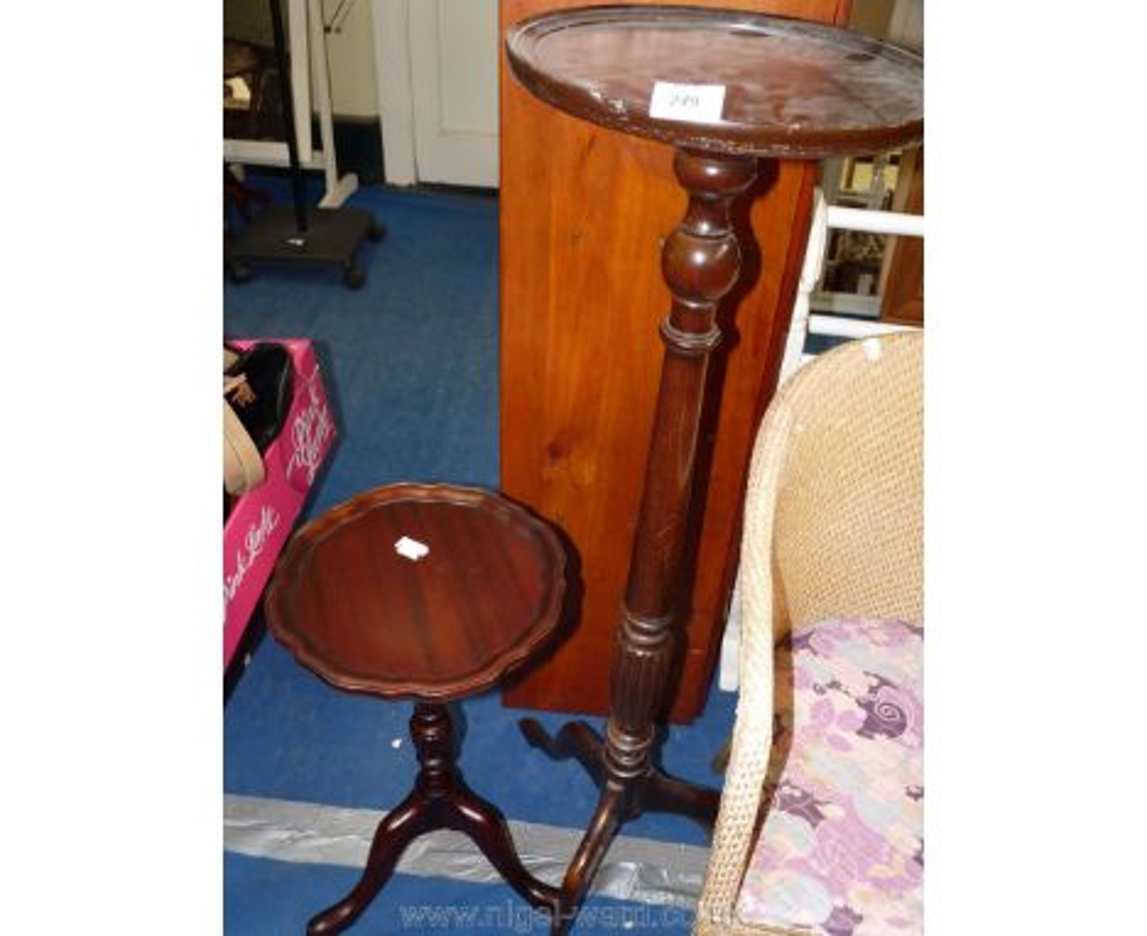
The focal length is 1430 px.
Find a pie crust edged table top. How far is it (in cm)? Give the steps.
Pixel: (417, 596)
Edge pixels: (268, 608), (562, 577)
Size in the image = √((562 - 268)² + (608 - 577)²) = 296 px
Physical size ≈ 31.6 cm
Distance from the camera = focal length · physical size / size in the image = 1430 · 31.6 / 296 = 152.7 cm
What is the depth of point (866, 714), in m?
1.52
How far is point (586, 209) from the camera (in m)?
1.54
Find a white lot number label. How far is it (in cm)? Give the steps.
Pixel: (687, 101)
Edge pixels: (650, 101), (724, 101)
Size in the image = 724 - 650 = 74 px
Physical size ≈ 5.8 cm
Distance from the camera = focal length · physical size / size in the image = 1430 · 5.8 / 74 = 112.1 cm
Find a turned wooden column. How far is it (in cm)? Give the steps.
Pixel: (675, 449)
Edge pixels: (626, 773), (719, 155)
Size in the image = √((719 - 626)² + (773 - 155)²) = 625 px
Physical size ≈ 61.8 cm
Distance from the camera = focal length · physical size / size in the image = 1430 · 61.8 / 625 = 141.4 cm
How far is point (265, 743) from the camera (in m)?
2.00
